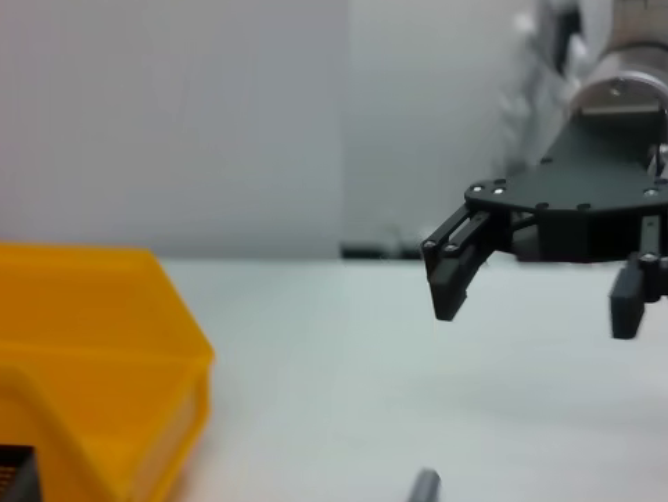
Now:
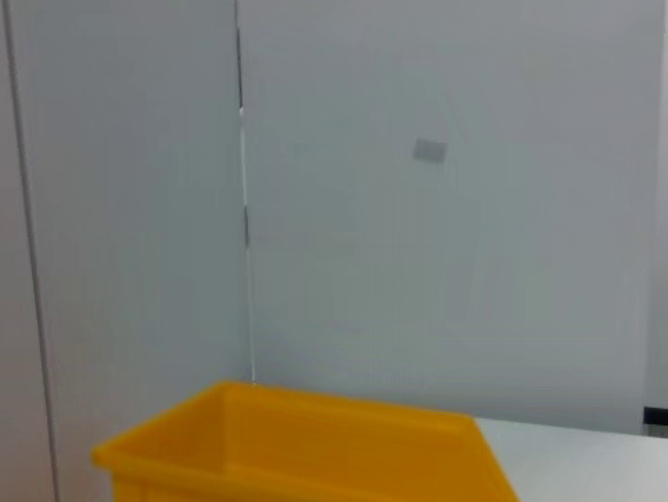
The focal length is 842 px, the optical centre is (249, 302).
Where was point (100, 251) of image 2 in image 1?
out of view
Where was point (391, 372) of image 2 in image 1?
[91, 219]
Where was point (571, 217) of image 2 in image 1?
[263, 38]
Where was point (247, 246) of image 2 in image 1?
out of view
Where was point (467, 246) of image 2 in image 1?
[160, 74]
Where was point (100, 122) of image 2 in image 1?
out of view
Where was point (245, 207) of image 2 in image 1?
out of view
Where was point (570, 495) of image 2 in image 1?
[267, 326]
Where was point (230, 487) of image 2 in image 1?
out of view
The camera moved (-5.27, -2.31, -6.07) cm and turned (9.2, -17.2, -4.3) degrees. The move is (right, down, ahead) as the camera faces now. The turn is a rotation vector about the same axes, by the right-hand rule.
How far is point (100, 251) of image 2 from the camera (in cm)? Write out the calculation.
Match in image 1: out of view, so can't triangulate
Depth ≈ 62.1 cm
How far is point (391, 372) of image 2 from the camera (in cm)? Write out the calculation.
Match in image 1: (91, 219)
Lens distortion: small
With the camera's turn undone = (91, 219) rotated by (-9.2, 17.2, 4.3) degrees = (348, 354)
Disparity in x = 348 - 391 = -43 px
Pixels from centre = 348 - 249 = 99 px
Depth = (focal length * move right - pixels from centre * move ahead) / disparity = (842 * (-5.27) - 99 * (-6.07)) / (-43) = (-4437.34 - (-600.93)) / (-43) = -3836.41 / (-43) = 89.2 cm
